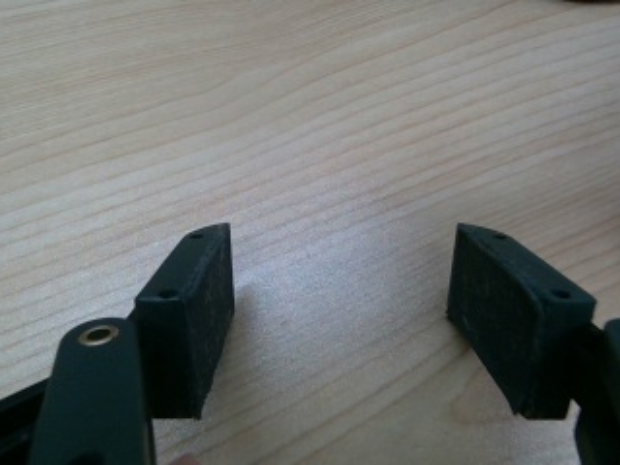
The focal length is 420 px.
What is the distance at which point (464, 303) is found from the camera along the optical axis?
91mm

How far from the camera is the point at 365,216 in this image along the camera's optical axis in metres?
0.124

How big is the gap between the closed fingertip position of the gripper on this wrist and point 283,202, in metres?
0.026

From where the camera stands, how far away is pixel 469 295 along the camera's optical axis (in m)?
0.087

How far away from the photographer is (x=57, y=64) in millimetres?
160

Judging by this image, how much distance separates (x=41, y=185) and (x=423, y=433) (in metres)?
0.131

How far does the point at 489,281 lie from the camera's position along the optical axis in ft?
0.261

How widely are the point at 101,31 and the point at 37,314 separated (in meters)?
0.122

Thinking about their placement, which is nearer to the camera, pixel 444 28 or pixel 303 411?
pixel 303 411

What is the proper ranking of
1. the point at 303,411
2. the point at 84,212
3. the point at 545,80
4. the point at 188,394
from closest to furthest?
the point at 188,394
the point at 303,411
the point at 84,212
the point at 545,80

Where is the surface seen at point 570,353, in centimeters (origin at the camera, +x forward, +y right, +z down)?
(6.7, 4.1, 1.9)

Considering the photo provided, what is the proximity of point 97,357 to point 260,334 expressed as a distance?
0.052 meters

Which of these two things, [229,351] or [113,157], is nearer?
[229,351]

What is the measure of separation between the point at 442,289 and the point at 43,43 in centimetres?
17.8

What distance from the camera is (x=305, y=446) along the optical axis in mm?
94

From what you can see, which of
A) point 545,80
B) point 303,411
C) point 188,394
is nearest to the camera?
point 188,394

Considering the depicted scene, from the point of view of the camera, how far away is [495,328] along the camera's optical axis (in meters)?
0.078

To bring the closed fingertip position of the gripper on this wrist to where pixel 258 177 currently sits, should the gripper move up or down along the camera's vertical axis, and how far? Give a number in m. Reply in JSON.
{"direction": "up", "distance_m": 0.025}

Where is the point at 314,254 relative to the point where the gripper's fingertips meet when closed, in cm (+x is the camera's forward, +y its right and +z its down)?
(0.4, -0.6, -0.1)

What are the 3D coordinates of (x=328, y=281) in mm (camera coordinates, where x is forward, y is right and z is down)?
(113, 5, 13)

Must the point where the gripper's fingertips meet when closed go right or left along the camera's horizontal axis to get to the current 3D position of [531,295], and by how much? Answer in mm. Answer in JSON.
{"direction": "right", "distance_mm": 28}

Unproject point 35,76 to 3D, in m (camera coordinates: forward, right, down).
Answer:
(0.157, -0.104, -0.059)

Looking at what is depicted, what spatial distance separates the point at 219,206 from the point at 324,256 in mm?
35

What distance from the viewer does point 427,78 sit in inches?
6.06

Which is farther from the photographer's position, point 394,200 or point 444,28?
point 444,28

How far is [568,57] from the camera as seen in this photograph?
0.523 ft

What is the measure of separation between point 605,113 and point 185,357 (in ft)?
0.509
